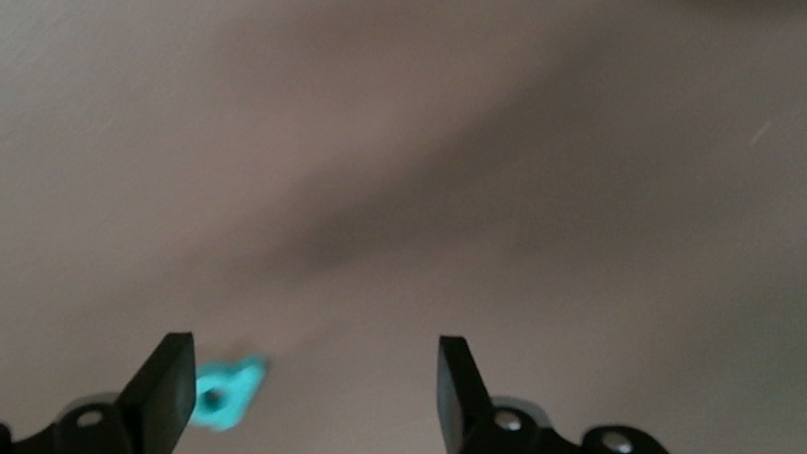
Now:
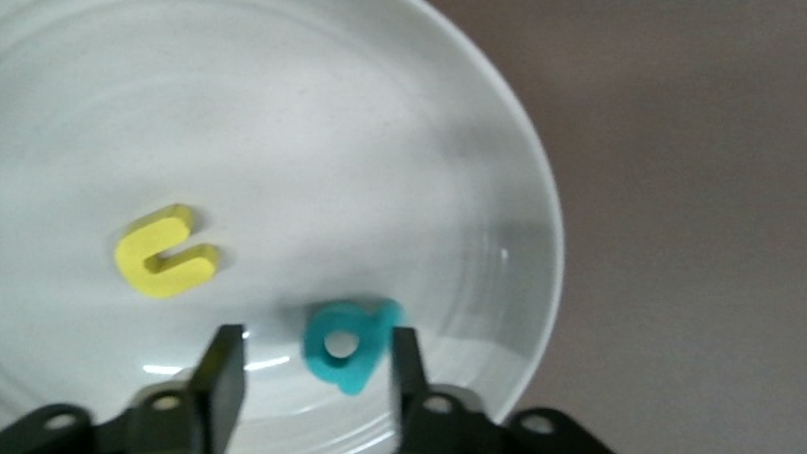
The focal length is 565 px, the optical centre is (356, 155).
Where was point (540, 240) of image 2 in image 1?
out of view
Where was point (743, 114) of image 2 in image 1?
out of view
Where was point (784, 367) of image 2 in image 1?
out of view
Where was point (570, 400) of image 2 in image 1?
out of view
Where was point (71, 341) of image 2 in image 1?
out of view
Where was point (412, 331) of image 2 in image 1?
on the gripper
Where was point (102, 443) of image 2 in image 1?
on the gripper
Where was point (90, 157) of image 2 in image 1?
out of view
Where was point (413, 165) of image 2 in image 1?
out of view
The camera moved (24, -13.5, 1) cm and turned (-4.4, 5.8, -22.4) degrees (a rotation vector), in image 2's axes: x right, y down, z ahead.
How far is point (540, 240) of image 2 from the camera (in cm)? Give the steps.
Same point in image 1: out of view, so can't triangulate
Estimated depth: about 14.9 cm
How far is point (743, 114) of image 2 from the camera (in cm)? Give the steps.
Same point in image 1: out of view, so can't triangulate
Estimated depth: about 16.2 cm
